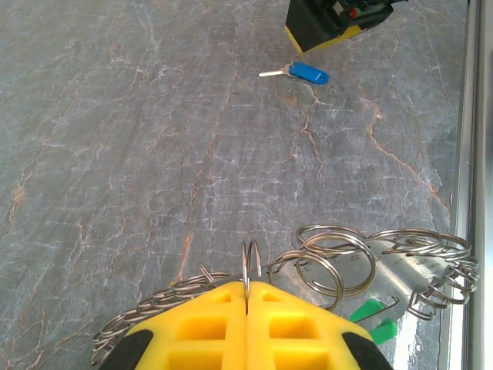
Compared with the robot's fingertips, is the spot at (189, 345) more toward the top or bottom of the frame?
Bottom.
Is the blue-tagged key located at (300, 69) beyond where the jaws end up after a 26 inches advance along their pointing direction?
No.
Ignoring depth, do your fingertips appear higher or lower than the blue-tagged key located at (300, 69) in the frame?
Lower.
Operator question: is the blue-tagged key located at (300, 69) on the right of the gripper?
Yes.
